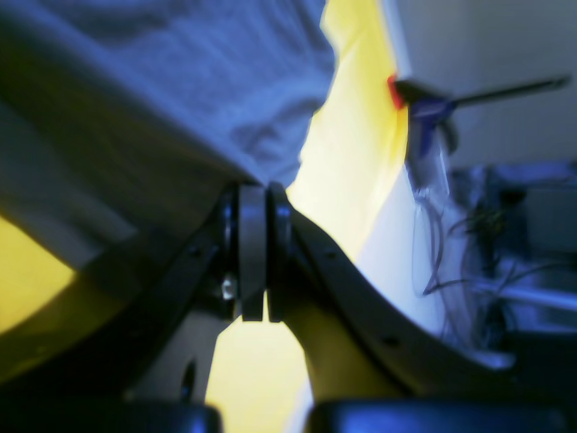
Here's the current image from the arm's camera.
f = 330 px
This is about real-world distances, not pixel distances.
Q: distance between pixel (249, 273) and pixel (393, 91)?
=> 58.8 cm
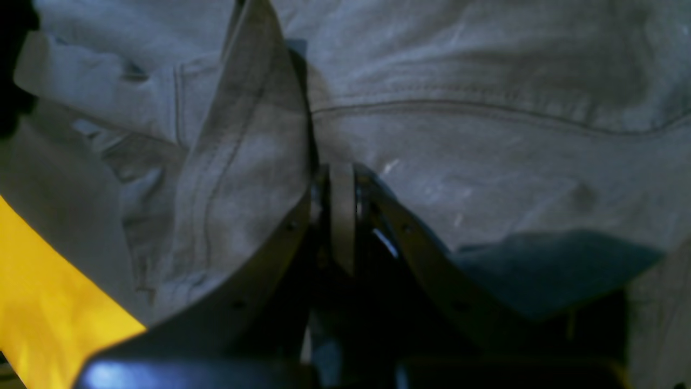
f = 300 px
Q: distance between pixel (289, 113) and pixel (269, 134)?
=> 1.2 cm
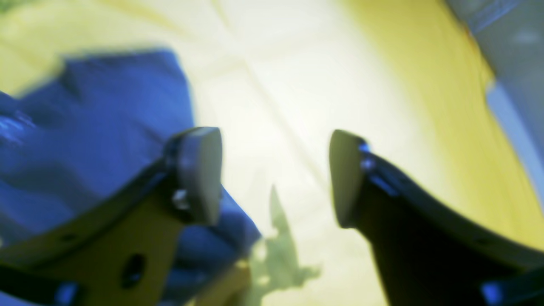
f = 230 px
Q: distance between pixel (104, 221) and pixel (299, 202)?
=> 22.9 cm
